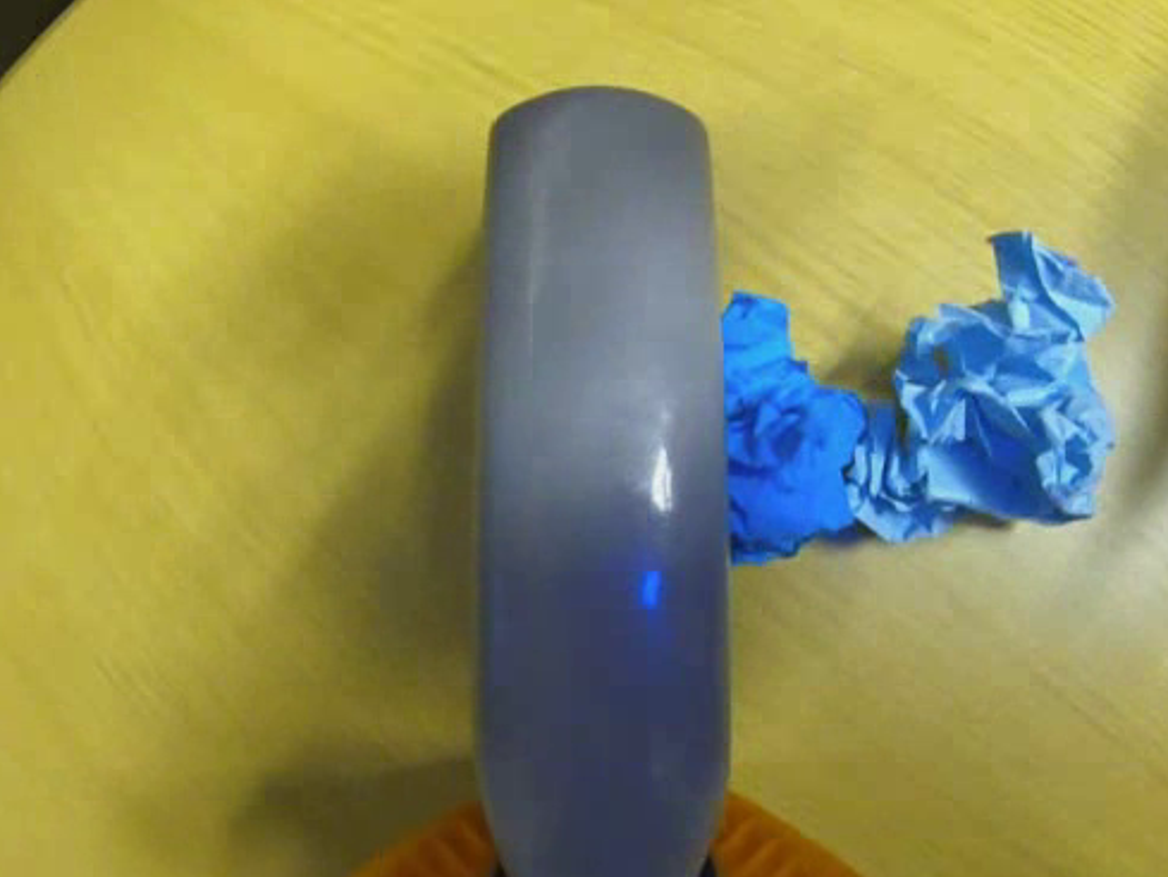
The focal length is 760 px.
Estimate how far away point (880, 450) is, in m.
0.119
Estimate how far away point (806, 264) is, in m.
0.152
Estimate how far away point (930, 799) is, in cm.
13.5
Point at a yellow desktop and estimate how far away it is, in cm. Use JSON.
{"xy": [228, 295], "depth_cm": 17.9}
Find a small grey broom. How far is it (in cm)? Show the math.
Location: (605, 486)
Endpoints: (478, 692), (729, 692)
Apparent size = 729 − 478 = 251 px
Actual size ≈ 3.5 cm
Depth = focal length × actual size ÷ apparent size = 760 × 3.5 ÷ 251 = 10.6 cm
